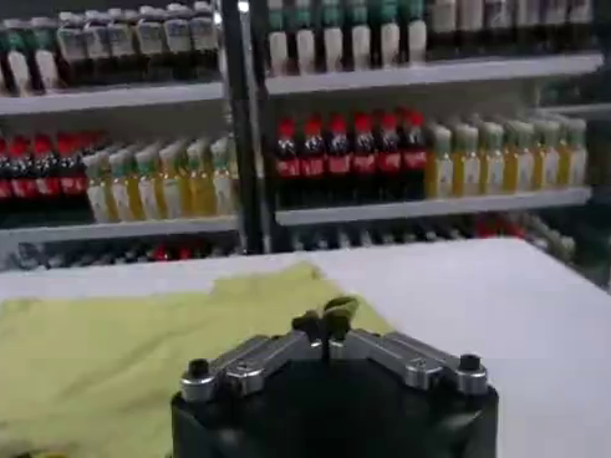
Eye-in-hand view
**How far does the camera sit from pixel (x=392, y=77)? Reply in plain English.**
The camera is separated from pixel (x=392, y=77) by 1.082 metres.

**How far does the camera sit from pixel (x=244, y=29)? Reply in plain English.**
The camera is separated from pixel (x=244, y=29) by 0.967 metres.

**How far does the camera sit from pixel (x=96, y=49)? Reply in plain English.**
The camera is separated from pixel (x=96, y=49) by 1.114 metres.

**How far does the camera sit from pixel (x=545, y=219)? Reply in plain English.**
The camera is separated from pixel (x=545, y=219) by 1.335 metres.

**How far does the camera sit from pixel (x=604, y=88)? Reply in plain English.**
The camera is separated from pixel (x=604, y=88) by 1.070 metres.

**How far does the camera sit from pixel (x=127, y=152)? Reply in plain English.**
The camera is separated from pixel (x=127, y=152) by 1.201 metres.

